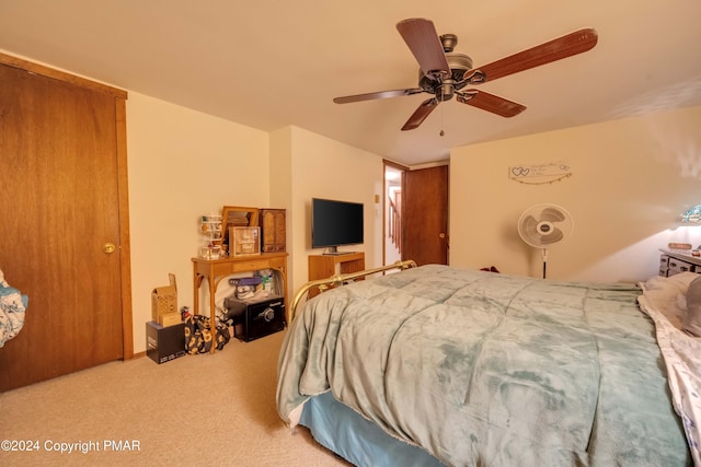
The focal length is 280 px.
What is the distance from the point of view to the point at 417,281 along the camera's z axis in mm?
1892

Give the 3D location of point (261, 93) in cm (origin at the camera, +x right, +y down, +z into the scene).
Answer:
(-77, -121, 239)

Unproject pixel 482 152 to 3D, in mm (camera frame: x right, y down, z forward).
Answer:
(1784, -1096, 3762)

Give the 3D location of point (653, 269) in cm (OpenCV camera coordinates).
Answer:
(308, 37, 283)

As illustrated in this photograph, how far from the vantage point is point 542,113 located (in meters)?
2.77

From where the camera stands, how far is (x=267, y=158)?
339 centimetres

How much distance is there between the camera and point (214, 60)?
6.33 ft

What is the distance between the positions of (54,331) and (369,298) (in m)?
2.34

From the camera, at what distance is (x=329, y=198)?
3.63 m

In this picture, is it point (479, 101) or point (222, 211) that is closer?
point (479, 101)

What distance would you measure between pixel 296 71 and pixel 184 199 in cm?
161

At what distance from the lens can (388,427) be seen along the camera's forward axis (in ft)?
3.54

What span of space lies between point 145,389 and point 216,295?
3.57 ft

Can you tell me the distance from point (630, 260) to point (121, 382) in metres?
4.75

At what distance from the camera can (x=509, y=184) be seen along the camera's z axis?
141 inches

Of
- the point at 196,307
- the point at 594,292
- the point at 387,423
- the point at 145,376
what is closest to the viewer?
the point at 387,423

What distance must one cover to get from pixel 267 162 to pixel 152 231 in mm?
1453

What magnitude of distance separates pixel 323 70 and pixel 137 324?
2597 mm

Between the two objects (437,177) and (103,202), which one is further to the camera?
(437,177)

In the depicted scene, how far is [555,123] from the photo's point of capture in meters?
3.03

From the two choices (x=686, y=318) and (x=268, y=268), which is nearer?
(x=686, y=318)

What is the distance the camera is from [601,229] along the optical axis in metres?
3.06

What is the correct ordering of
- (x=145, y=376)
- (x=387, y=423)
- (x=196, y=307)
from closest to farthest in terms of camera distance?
(x=387, y=423) < (x=145, y=376) < (x=196, y=307)
